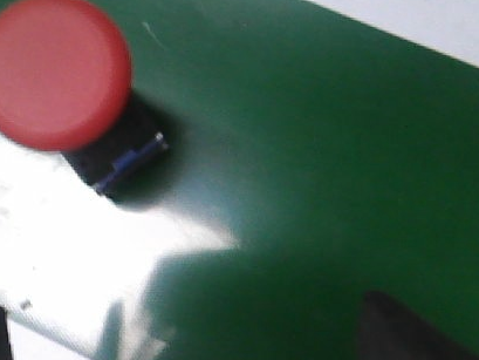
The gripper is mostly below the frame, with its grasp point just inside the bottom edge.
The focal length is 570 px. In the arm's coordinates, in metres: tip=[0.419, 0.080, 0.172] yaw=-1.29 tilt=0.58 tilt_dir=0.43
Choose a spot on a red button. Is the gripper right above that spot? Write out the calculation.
Red button: at (54, 56)
Going straight down, the gripper lands at: (211, 331)
Error right in the picture ≈ -0.028 m
Error up in the picture ≈ 0.062 m
Picture right, in the arm's axes = (cos(yaw), sin(yaw)) = (cos(-1.29), sin(-1.29)) = (0.277, -0.961)
Picture up, in the arm's axes = (-sin(yaw), cos(yaw)) = (0.961, 0.277)
Move = error right × picture right + error up × picture up = -0.028 × (0.277, -0.961) + 0.062 × (0.961, 0.277) = (0.052, 0.044) m
Target = tip + move = (0.419, 0.080) + (0.052, 0.044) = (0.471, 0.124) m
Distance to move = √(0.052² + 0.044²) = 0.068 m
Lined up (within 0.02 m)? 0.068 ≥ 0.02, so no
